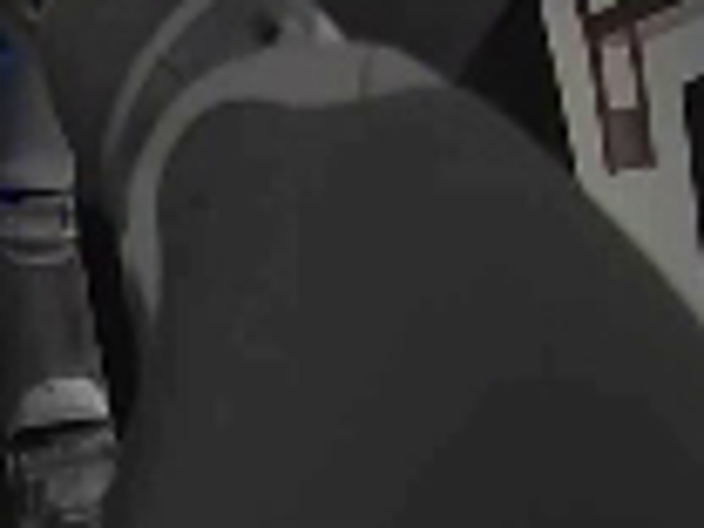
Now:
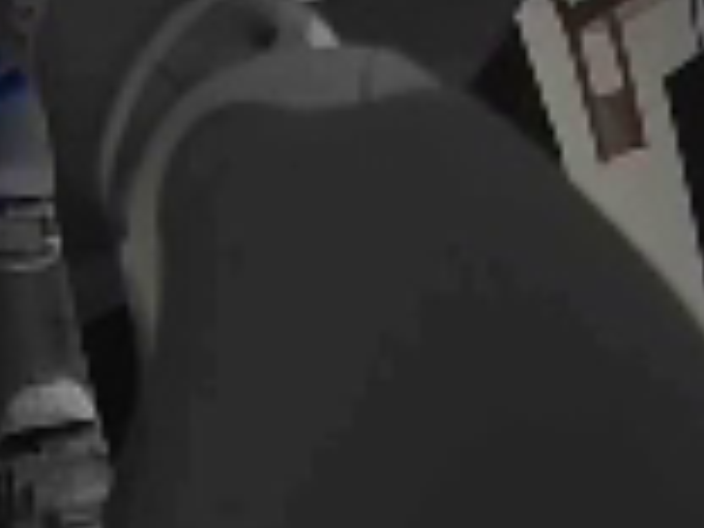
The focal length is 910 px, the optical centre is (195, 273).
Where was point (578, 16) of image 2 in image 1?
[599, 27]
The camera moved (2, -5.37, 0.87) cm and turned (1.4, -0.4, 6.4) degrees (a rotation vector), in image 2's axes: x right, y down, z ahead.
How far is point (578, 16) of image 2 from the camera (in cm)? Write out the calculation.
In image 1: (599, 27)
Lens distortion: too large to triangulate
Depth by eye ≈ 237.6 cm
